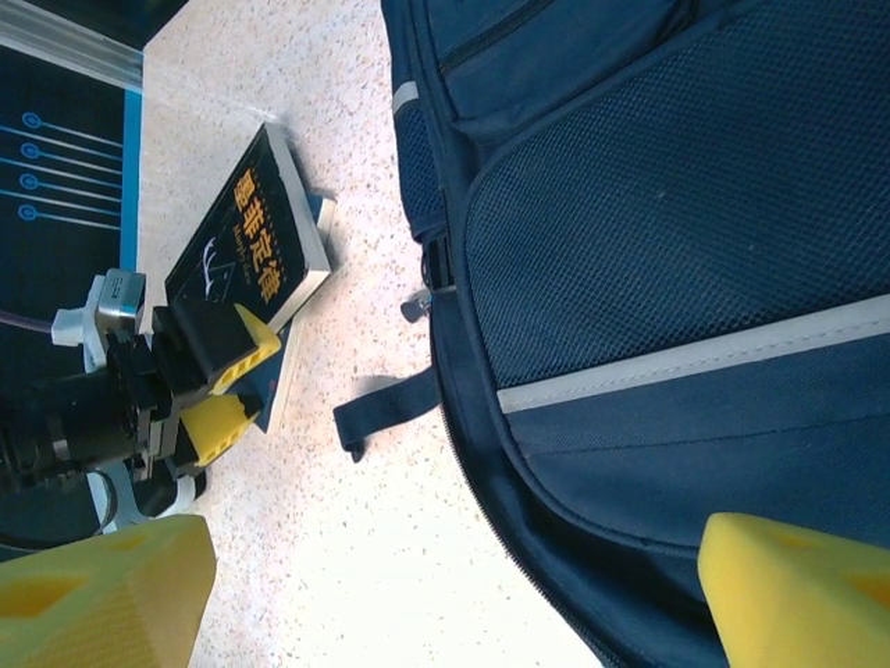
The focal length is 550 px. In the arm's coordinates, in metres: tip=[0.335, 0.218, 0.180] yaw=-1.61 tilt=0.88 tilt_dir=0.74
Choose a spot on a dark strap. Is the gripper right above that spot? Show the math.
Dark strap: at (383, 409)
Going straight down, the gripper lands at: (666, 477)
Offset right in the picture ≈ -0.184 m
Offset up in the picture ≈ 0.021 m
Picture right, in the arm's axes = (cos(yaw), sin(yaw)) = (cos(-1.61), sin(-1.61)) = (-0.039, -0.999)
Picture up, in the arm's axes = (-sin(yaw), cos(yaw)) = (0.999, -0.039)
Move = offset right * picture right + offset up * picture up = -0.184 * (-0.039, -0.999) + 0.021 * (0.999, -0.039) = (0.028, 0.183) m
Goal = tip + move = (0.335, 0.218) + (0.028, 0.183) = (0.363, 0.401) m
Distance to move = sqrt(0.028^2 + 0.183^2) = 0.185 m
Lined up (within 0.02 m)? 0.185 >= 0.02, so no
